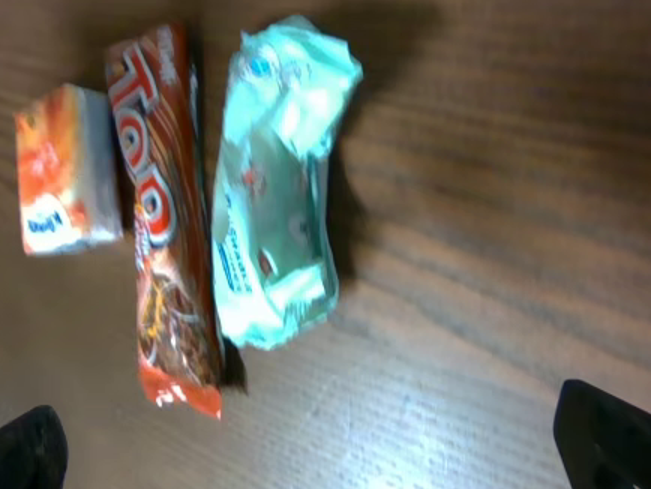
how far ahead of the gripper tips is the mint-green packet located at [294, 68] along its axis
The mint-green packet located at [294, 68]: 9.1 centimetres.
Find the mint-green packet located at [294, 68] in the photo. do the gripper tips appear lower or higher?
In the photo, the gripper tips appear lower than the mint-green packet located at [294, 68].
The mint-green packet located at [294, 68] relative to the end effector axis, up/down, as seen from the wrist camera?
Around 6.2 centimetres up, I think.
